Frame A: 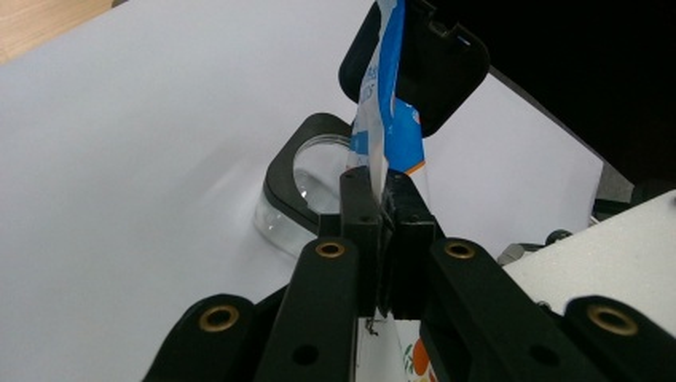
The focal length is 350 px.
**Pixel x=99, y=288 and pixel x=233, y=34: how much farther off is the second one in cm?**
11.6

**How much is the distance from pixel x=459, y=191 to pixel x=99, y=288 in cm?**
30.8

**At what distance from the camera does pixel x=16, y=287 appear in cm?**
20.7

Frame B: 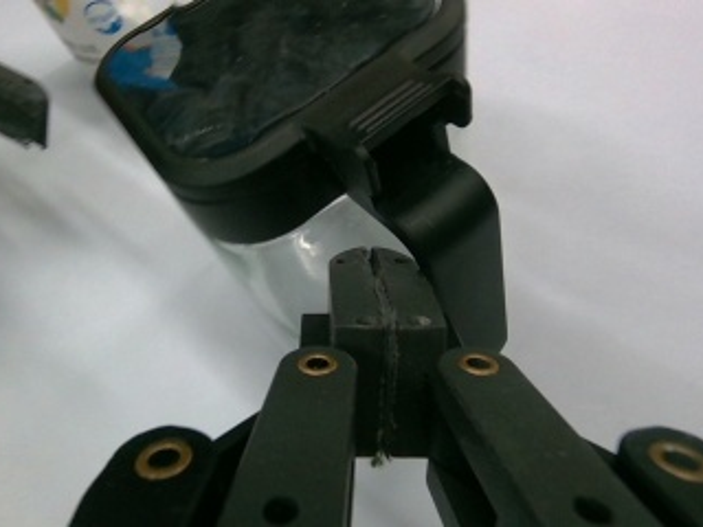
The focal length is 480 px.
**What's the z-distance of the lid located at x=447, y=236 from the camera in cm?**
9.4

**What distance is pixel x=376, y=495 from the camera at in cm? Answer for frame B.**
12.9

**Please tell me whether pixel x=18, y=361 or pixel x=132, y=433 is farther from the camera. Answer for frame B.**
pixel x=18, y=361

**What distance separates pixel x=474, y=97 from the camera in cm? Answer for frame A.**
41.0

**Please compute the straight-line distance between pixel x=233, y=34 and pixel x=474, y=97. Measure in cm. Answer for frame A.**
27.7

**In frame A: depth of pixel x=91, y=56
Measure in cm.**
28.1

